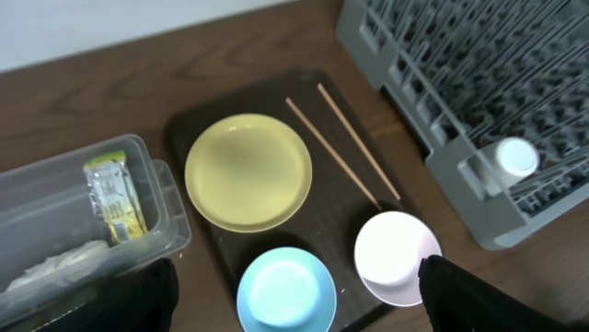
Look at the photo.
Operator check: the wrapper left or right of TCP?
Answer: left
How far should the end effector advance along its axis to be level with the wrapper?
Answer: 23.3 cm
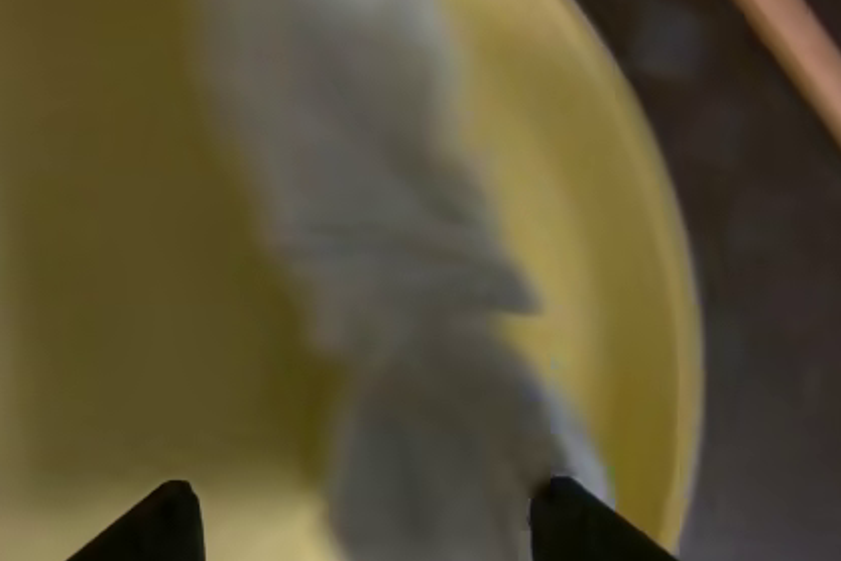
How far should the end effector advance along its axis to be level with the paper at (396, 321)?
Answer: 2.7 cm
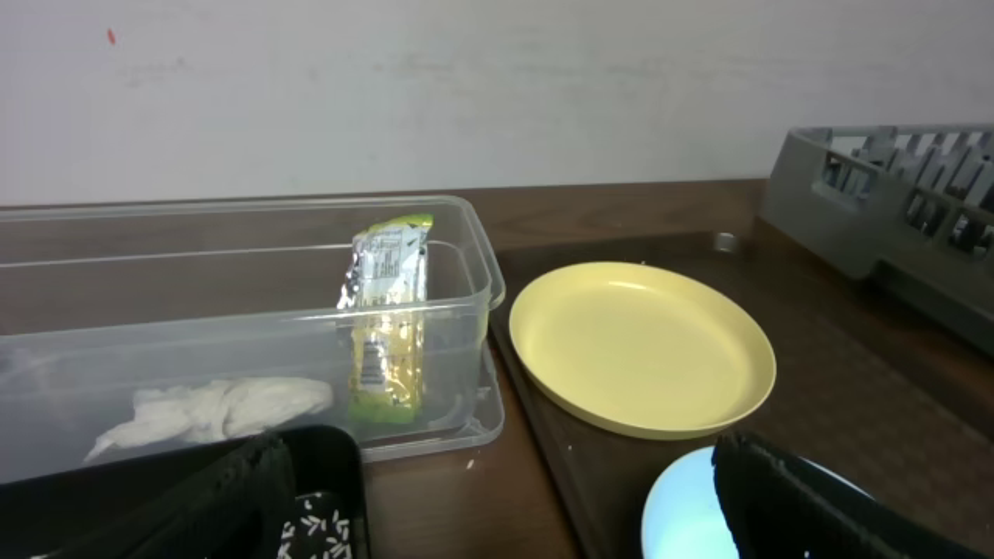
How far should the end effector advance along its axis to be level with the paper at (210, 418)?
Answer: 12.5 cm
